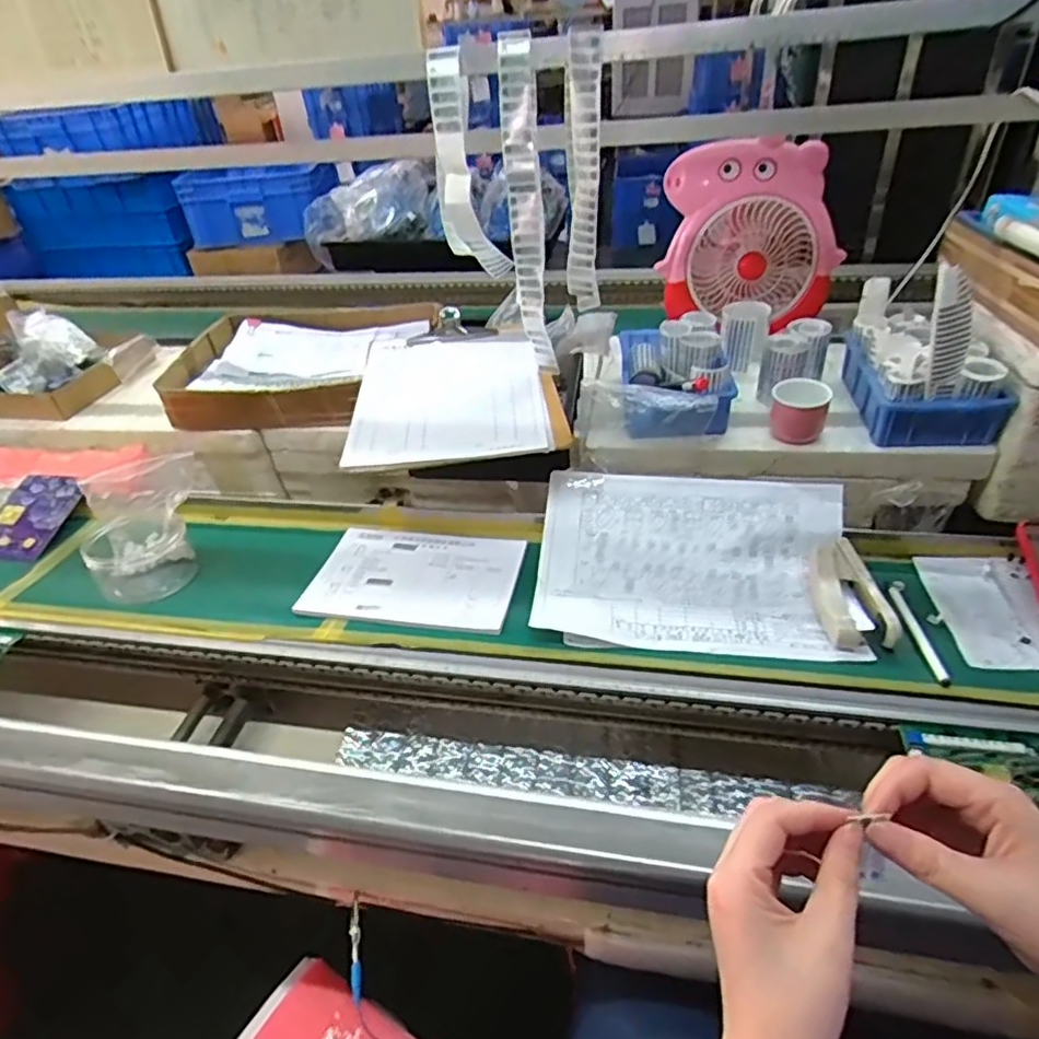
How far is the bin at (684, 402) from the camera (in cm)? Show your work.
Opposite edges: (620, 391), (737, 391)
Actual size ~ 14.8 cm
Size in the image = 737 - 620 = 117 px
Focal length ~ 660 px
Depth = focal length * actual size / size in the image = 660 * 14.8 / 117 = 83.5 cm
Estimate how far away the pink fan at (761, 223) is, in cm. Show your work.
Opposite edges: (770, 138), (770, 333)
Actual size ~ 28.8 cm
Size in the image = 333 - 138 = 195 px
Depth = focal length * actual size / size in the image = 660 * 28.8 / 195 = 97.5 cm
